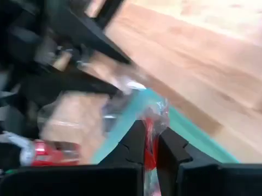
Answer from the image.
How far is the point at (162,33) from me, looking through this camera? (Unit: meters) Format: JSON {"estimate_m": 0.41}
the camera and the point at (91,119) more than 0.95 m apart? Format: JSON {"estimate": false}
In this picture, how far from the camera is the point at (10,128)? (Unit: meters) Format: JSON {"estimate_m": 0.18}
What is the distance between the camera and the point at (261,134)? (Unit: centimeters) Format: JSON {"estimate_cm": 24}
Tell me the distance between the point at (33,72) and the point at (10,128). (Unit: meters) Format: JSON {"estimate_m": 0.06}
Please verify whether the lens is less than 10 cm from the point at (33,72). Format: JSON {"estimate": false}
